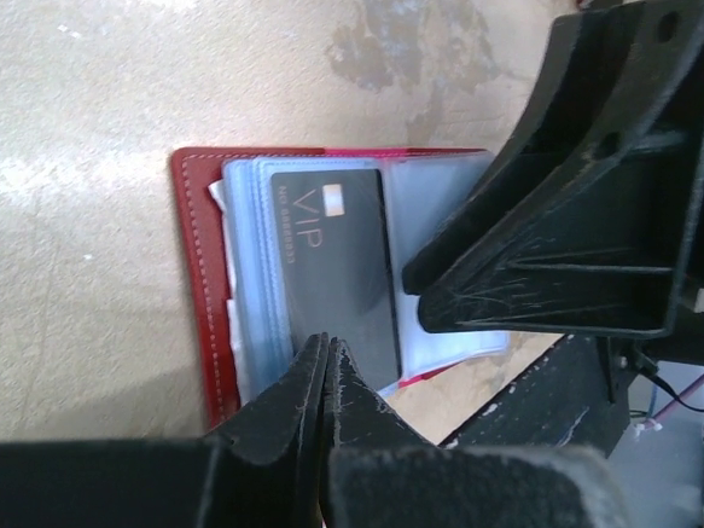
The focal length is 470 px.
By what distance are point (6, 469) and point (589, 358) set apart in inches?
15.47

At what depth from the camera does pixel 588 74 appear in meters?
0.170

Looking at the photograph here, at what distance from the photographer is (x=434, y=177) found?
0.668 feet

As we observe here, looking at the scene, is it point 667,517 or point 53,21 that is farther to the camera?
point 667,517

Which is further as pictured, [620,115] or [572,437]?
[572,437]

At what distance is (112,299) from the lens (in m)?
0.129

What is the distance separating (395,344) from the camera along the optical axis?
0.190 metres

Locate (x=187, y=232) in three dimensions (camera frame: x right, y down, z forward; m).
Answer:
(-0.048, -0.009, 0.139)

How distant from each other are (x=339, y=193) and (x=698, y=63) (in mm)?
110

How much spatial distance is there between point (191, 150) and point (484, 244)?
9.7cm

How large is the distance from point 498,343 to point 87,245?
20.2 cm

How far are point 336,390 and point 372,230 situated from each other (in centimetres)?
9.2

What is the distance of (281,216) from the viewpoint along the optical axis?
5.92 inches

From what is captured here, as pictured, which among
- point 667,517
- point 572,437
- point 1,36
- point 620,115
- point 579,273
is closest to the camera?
point 1,36

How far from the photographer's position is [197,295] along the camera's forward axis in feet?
0.466

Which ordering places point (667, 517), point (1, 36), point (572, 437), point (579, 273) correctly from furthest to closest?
point (667, 517), point (572, 437), point (579, 273), point (1, 36)

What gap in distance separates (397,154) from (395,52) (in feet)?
0.149

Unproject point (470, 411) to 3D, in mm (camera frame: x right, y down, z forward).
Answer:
(64, 80, 254)

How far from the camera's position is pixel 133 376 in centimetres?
13.3

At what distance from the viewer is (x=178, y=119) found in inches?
5.55

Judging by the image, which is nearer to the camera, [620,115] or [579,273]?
[620,115]

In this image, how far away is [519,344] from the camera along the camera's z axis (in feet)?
0.955

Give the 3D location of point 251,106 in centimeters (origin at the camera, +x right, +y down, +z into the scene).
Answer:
(-3.4, -5.3, 15.8)
